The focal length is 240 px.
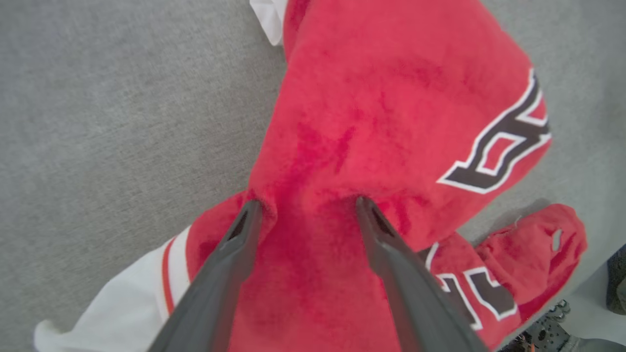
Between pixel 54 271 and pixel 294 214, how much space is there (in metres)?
0.14

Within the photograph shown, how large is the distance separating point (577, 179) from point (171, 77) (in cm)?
32.8

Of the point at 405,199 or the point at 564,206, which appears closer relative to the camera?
the point at 405,199

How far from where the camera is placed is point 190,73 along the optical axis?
5.37 inches

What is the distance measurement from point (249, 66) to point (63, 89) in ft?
0.34

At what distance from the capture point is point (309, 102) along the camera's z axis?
9.1 cm

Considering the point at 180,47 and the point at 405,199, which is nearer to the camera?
the point at 405,199

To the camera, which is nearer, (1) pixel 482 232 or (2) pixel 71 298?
(2) pixel 71 298

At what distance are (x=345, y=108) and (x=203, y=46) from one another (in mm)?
101

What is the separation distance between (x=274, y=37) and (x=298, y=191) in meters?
0.10

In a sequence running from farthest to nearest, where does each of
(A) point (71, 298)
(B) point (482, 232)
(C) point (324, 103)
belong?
1. (B) point (482, 232)
2. (A) point (71, 298)
3. (C) point (324, 103)

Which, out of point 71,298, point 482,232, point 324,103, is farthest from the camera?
point 482,232

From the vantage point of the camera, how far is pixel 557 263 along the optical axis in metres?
0.17

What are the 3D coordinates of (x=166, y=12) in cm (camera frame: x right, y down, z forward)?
(-8.6, -9.2, 13.6)

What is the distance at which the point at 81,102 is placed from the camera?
0.419 feet

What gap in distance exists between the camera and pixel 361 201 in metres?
0.10

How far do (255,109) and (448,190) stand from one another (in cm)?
11.0

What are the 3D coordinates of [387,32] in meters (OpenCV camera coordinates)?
(0.029, -0.054, 0.092)

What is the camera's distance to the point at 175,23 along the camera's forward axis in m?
0.14

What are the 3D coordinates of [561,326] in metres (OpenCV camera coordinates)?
(0.514, 0.323, 0.452)

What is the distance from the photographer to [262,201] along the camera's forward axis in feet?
0.33

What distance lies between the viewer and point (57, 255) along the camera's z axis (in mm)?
126

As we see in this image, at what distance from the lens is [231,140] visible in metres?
0.14
